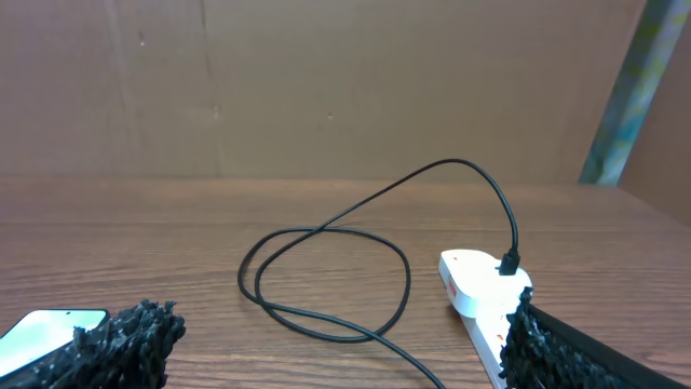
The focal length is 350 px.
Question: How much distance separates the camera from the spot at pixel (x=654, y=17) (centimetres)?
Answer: Estimated at 54.3 centimetres.

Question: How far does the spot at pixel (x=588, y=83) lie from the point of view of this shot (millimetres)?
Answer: It's roughly 581 millimetres from the lens.

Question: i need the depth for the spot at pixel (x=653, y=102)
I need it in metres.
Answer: It's 0.587 metres away.

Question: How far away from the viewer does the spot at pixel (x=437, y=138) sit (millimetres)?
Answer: It's about 612 millimetres away.

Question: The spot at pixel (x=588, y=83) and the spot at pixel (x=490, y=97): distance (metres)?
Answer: That's roughly 0.165 metres.

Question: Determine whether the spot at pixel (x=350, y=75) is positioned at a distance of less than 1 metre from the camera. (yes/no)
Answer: Yes

